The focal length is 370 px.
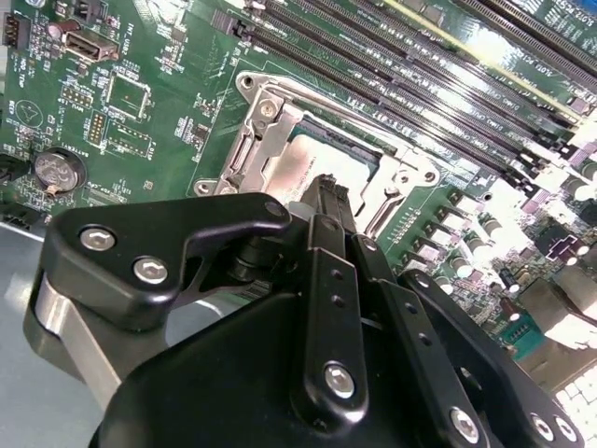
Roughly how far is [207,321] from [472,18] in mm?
190

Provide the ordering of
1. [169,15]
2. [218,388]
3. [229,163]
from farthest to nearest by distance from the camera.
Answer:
[229,163] > [169,15] > [218,388]

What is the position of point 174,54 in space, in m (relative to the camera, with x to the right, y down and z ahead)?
(-0.051, -0.069, 0.152)

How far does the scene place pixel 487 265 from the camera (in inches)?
7.87

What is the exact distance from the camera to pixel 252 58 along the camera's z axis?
15.2 cm

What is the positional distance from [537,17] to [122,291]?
0.559 feet

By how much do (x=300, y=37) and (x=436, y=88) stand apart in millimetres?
59

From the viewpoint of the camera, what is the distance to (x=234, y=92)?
0.522 feet

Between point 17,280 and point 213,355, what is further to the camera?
point 17,280

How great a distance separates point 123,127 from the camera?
169mm

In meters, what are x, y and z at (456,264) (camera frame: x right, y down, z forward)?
(0.084, 0.023, 0.194)

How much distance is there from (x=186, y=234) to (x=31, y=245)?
15.0 centimetres

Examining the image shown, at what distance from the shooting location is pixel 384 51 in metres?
0.15

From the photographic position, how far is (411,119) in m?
0.16

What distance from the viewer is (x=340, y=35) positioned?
0.471 ft

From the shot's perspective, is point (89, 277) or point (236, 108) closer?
point (89, 277)

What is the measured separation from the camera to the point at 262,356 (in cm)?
7.1
